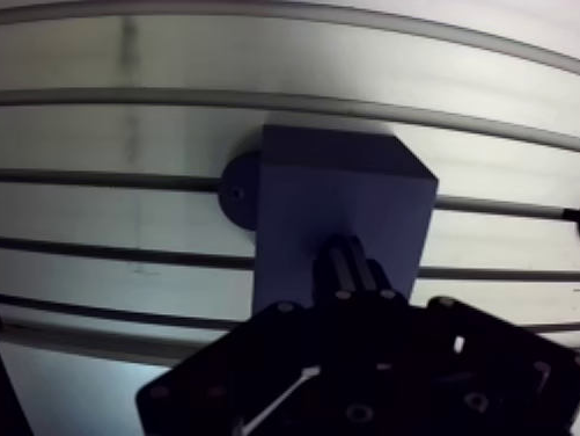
What depth does the camera see the blue-grey fixture block located at (x=339, y=191) at?
a: 324 mm b: 180 mm c: 100 mm
Answer: b: 180 mm
How far off is the spot at (x=446, y=124) from whoever took this picture?
a: 65 mm b: 247 mm c: 127 mm d: 33 mm
Answer: b: 247 mm
is the spot at (x=360, y=204) behind the spot at (x=129, y=135) depth-wise
a: No b: Yes
Answer: a: No
Has the spot at (x=246, y=45) got more than 300 mm of space between it and the camera?
a: Yes b: No
Answer: b: No
